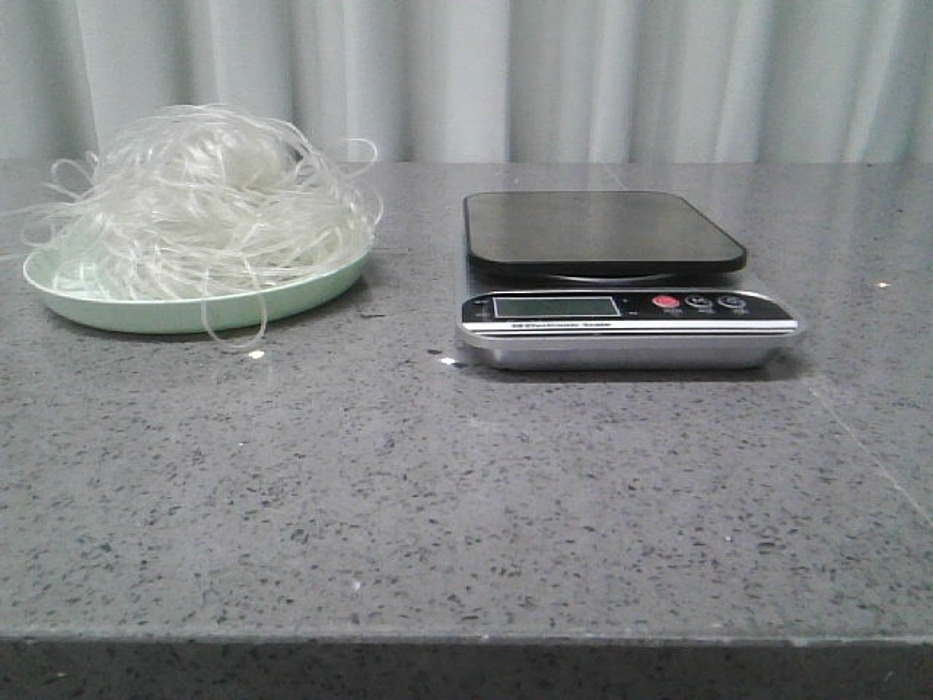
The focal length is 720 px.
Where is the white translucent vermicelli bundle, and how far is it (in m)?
(198, 201), 0.343 m
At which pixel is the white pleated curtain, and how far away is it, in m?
(430, 82), 0.804 m
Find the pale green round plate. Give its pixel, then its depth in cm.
(107, 288), 35.6 cm
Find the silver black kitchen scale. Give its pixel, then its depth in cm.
(572, 280), 34.7 cm
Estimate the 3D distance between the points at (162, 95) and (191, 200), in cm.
50.2
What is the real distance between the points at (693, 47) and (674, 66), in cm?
2.7
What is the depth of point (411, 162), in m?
0.84
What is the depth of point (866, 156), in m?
0.76
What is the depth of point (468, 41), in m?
0.73
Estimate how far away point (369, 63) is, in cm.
72.8
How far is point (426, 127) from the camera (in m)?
0.83
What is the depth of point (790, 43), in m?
0.79
